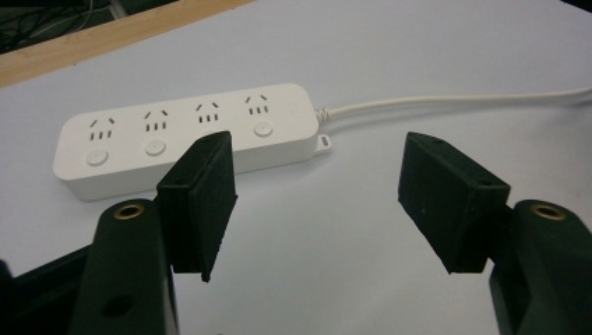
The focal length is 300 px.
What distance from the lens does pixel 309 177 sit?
0.845 ft

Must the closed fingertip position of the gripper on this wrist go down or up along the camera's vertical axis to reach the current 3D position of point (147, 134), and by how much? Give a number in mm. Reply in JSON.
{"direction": "up", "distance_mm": 28}

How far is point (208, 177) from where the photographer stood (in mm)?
85

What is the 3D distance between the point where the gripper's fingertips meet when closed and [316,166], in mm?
153

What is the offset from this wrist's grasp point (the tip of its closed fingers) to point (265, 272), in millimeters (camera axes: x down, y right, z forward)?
(72, -31, 100)

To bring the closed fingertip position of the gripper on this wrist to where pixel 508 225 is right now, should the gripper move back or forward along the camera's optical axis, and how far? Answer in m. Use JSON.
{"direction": "back", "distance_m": 0.036}

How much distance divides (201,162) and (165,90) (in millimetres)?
264

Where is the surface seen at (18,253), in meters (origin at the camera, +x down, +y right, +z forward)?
(0.062, -0.200, 0.217)

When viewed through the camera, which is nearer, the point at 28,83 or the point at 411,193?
the point at 411,193

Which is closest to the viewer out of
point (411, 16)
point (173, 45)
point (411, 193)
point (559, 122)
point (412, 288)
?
point (411, 193)

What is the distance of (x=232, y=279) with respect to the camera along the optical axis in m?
0.209

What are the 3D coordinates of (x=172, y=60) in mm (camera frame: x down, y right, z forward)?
(-121, -140, 342)

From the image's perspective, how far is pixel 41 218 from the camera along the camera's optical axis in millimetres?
232

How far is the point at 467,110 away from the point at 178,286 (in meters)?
0.307

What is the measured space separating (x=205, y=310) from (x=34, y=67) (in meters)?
0.368

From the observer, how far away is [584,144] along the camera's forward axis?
0.284m

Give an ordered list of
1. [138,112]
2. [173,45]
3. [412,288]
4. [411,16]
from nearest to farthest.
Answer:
1. [412,288]
2. [138,112]
3. [173,45]
4. [411,16]

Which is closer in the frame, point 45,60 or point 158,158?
point 158,158

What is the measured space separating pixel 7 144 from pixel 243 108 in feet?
0.716

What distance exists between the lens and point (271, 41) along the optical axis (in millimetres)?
367

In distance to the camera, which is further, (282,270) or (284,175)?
(284,175)

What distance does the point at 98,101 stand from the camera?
30.4cm

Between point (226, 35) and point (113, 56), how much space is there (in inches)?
5.16

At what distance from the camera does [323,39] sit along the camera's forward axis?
370 millimetres

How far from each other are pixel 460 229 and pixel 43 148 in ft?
1.088

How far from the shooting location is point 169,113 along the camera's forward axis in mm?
252

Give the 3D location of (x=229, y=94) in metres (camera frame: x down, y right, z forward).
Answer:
(-0.065, -0.059, 0.268)
